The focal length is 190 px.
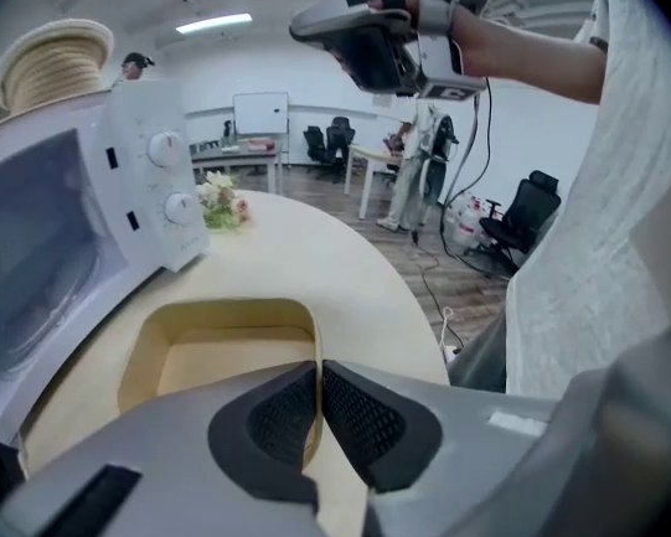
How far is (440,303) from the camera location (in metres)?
1.314

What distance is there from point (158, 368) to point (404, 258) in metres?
1.796

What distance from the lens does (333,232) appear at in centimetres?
39.9

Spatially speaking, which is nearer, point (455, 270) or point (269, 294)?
point (269, 294)

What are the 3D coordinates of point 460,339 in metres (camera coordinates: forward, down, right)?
(1.080, 0.461, 0.825)

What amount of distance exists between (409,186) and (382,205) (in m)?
0.899

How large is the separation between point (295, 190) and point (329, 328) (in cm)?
313.6

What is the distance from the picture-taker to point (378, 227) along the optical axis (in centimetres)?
216.2

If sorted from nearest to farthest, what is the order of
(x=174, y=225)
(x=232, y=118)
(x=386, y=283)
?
(x=174, y=225), (x=386, y=283), (x=232, y=118)

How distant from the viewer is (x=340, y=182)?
352.4cm

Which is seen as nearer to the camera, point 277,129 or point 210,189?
point 210,189

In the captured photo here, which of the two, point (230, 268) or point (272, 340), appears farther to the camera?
point (230, 268)

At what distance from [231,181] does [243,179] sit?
145.37 inches

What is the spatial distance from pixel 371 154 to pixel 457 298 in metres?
1.620

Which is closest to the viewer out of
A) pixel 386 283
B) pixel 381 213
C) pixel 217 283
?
pixel 217 283

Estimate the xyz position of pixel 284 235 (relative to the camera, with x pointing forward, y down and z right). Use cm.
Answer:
(36.7, -6.8, -10.3)

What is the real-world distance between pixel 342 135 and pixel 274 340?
147.79 inches

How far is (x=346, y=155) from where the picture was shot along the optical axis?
10.595 ft

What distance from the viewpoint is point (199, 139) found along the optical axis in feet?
10.919

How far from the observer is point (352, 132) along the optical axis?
2979mm

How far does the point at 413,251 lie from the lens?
1.831 meters

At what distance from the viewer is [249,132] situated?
347.9 centimetres

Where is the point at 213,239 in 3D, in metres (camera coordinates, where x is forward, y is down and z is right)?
(0.323, -0.056, -0.238)
